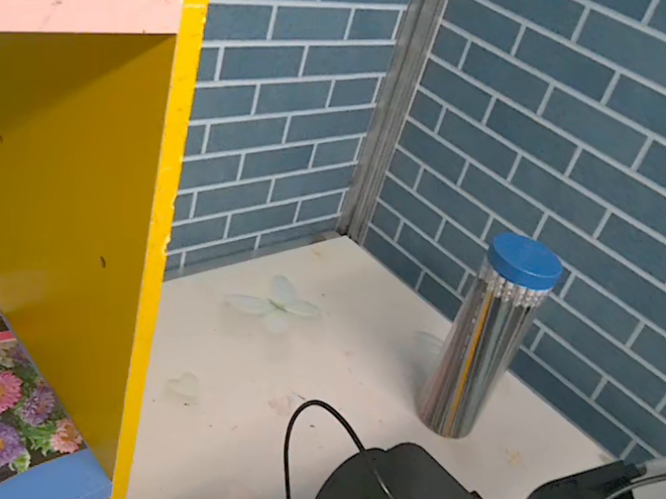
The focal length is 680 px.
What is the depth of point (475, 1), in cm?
82.3
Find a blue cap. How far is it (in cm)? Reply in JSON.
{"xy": [527, 264], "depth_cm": 61.9}
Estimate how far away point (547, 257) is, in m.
0.638
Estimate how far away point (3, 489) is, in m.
0.382
